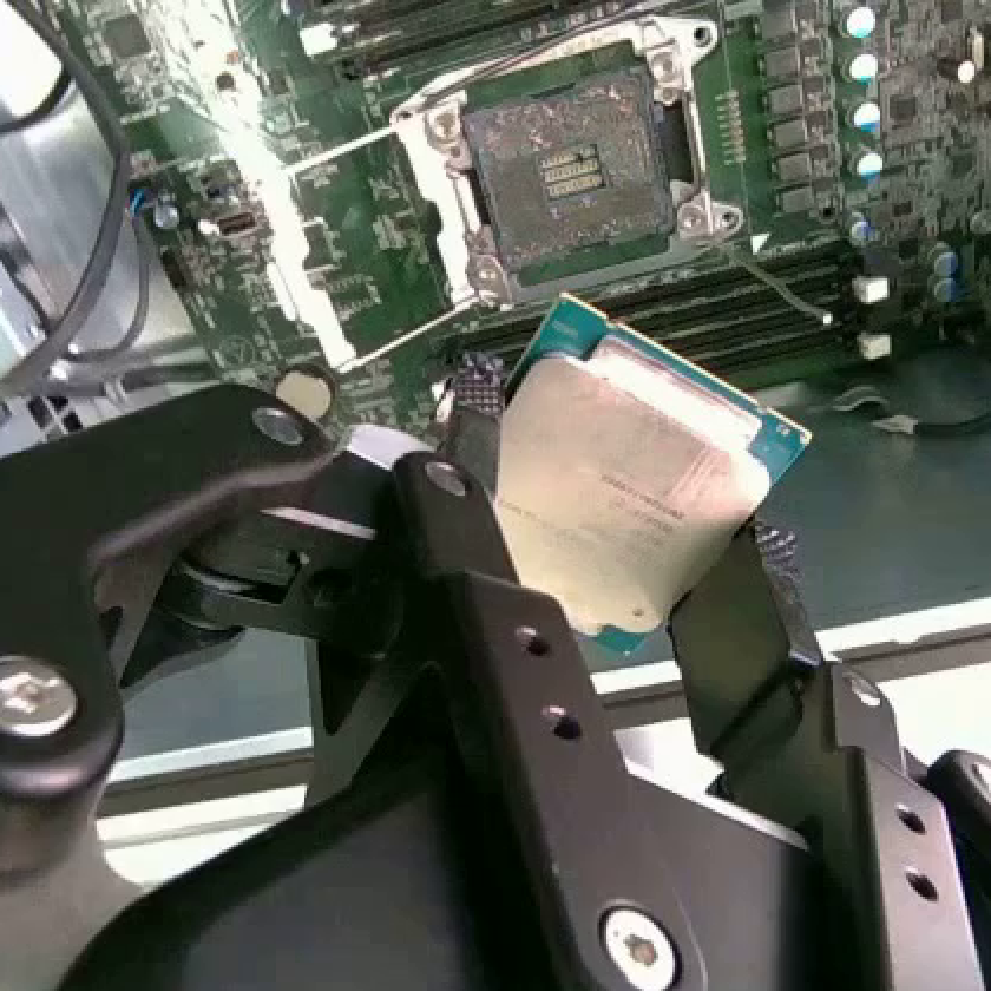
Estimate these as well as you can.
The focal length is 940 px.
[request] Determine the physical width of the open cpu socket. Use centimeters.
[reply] 8.9 centimetres
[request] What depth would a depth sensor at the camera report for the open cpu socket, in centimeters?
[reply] 30.1 centimetres
